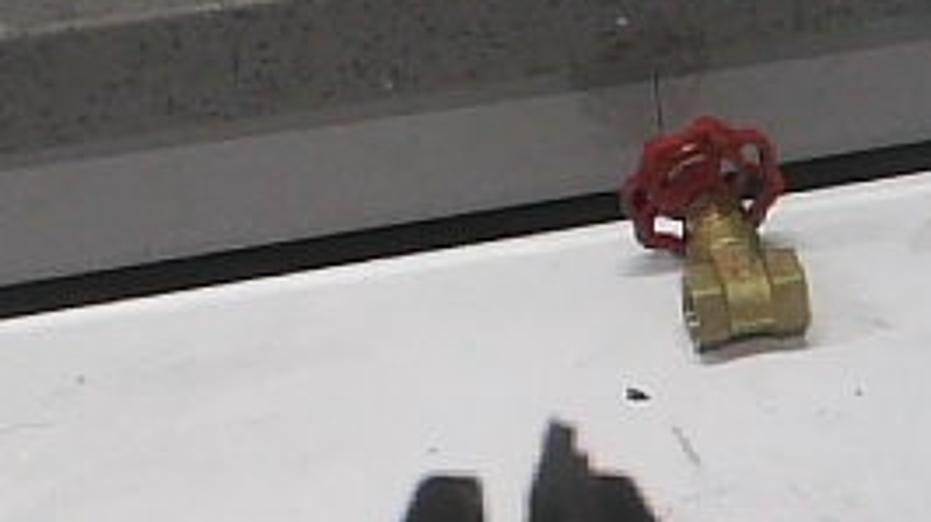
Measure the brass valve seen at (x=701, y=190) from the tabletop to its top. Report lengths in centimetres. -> I'd say 4.2 centimetres.
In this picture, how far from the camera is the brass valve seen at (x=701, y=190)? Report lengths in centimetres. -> 53.8 centimetres, roughly.
